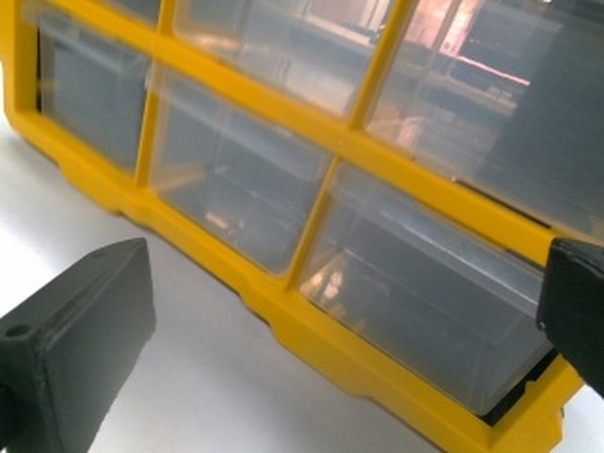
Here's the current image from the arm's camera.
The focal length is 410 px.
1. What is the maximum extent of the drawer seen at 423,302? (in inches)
4.3 inches
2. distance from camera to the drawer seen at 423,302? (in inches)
7.4 inches
